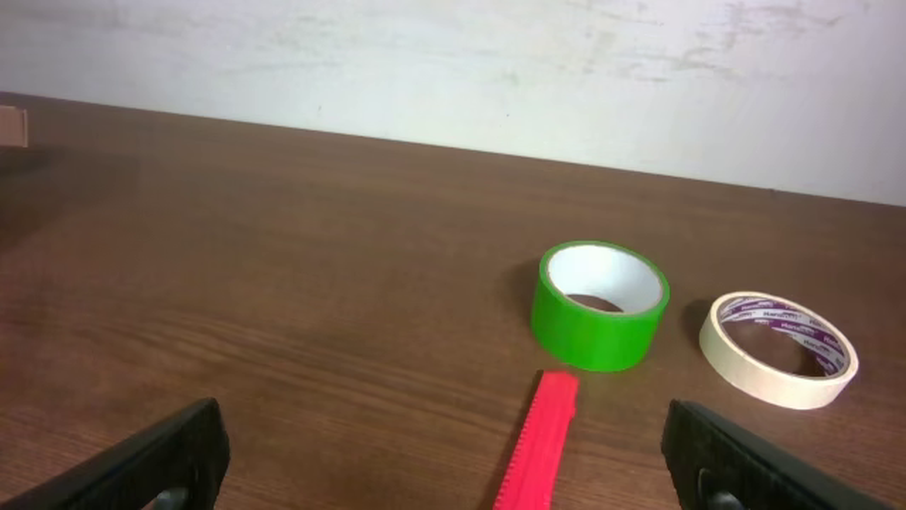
1. I need to center on the white tape roll seen at (797,391). Shift left or right?
Right
2. How far forward until the jaws are level with the green tape roll seen at (599,340)? Report lengths in inches.
7.1in
3. Give the lateral move that would center the gripper on the green tape roll seen at (599,340). Report lengths in inches.
3.8in to the right
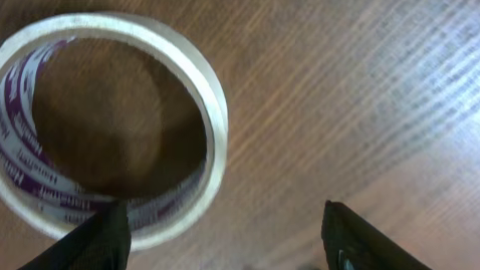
4. I need to center on the white tape roll. Shift left or right?
Left
5. How far forward until the jaws are level with the white tape roll? Report lengths in inches.
1.2in
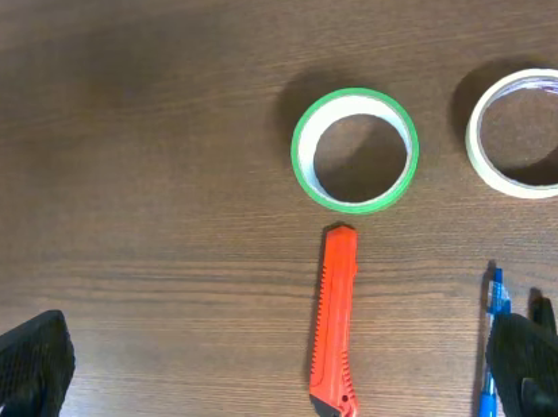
6. I need to center on the green tape roll seen at (349,101). Shift left or right?
Right
7. How far forward until the jaws are level with the orange-red cutter? Report lengths in inches.
6.4in
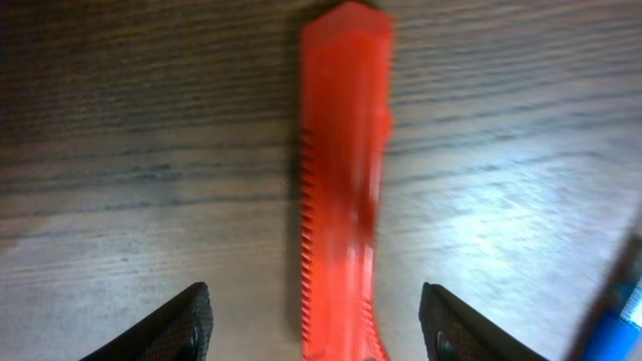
8. How far forward until the jaws are level with the orange cutter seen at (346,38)? Report lengths in inches.
0.8in
